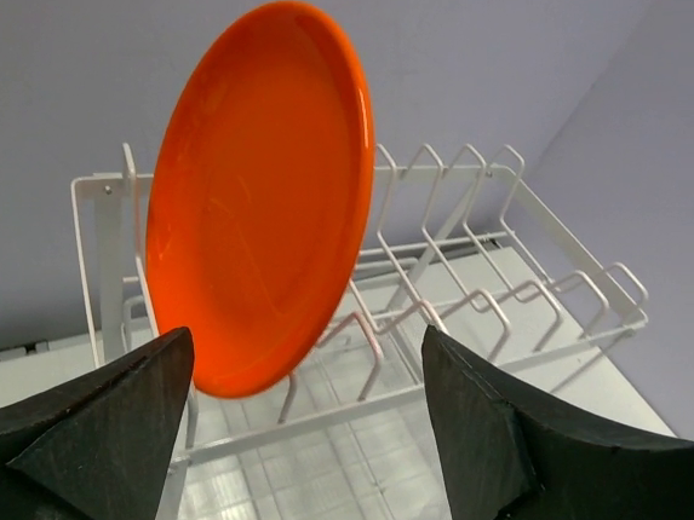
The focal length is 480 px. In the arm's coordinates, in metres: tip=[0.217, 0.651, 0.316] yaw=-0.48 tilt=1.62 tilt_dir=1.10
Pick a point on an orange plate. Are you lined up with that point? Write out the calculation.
Orange plate: at (262, 188)
Where the gripper would land if lowered straight down: (304, 340)
Offset right in the image ~ -0.020 m
Offset up in the image ~ 0.069 m
Image right, in the arm's axes = (cos(yaw), sin(yaw)) = (cos(-0.48), sin(-0.48)) = (0.887, -0.462)
Image up, in the arm's axes = (-sin(yaw), cos(yaw)) = (0.462, 0.887)
Move = offset right * image right + offset up * image up = -0.020 * (0.887, -0.462) + 0.069 * (0.462, 0.887) = (0.014, 0.070) m
Target = tip + move = (0.217, 0.651) + (0.014, 0.070) = (0.231, 0.721) m
Distance to move = sqrt(0.014**2 + 0.070**2) = 0.071 m
Lined up (within 0.02 m)? 0.071 >= 0.02, so no
